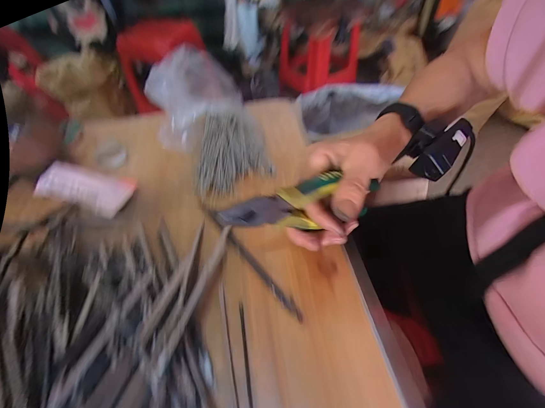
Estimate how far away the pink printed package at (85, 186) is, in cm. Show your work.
Edges: (39, 176), (127, 202)
Real size ≈ 11.7 cm
Size in pixels = √((127 − 39)² + (202 − 176)²) = 92 px
Focal length ≈ 250 px
Depth = focal length × real size / size in pixels = 250 × 11.7 / 92 = 31.8 cm
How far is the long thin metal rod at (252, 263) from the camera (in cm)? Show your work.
Edges: (199, 201), (303, 320)
Real size ≈ 17.1 cm
Size in pixels = √((303 − 199)² + (320 − 201)²) = 158 px
Depth = focal length × real size / size in pixels = 250 × 17.1 / 158 = 27.1 cm
